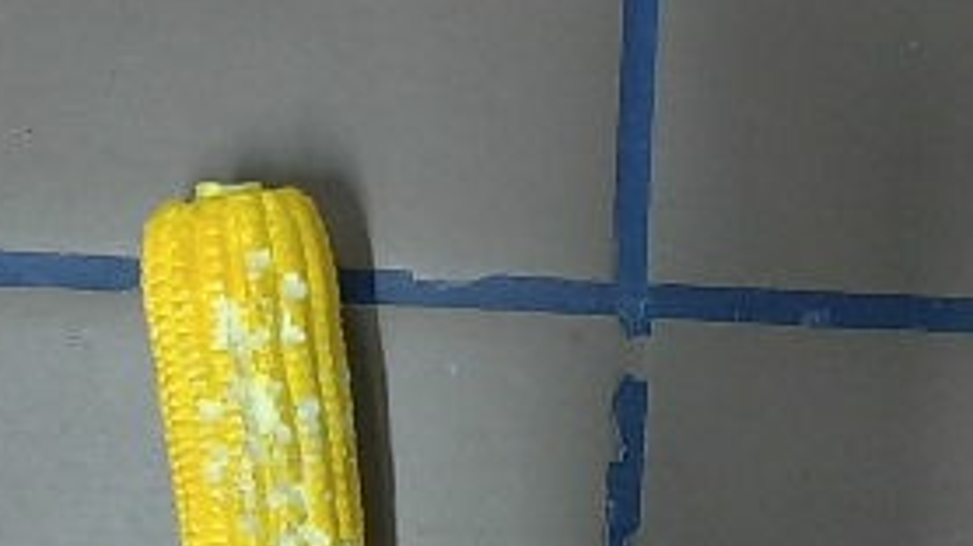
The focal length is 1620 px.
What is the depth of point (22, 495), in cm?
46.7
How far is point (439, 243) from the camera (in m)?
0.463
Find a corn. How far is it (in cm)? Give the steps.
Position in the image: (239, 271)
Edge pixels: (184, 530), (358, 507)
Size in pixels = sqrt((358 - 184)^2 + (530 - 507)^2) = 176 px
Real size: about 4.6 cm
Depth = focal length * real size / size in pixels = 1620 * 4.6 / 176 = 42.3 cm
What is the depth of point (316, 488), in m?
0.426
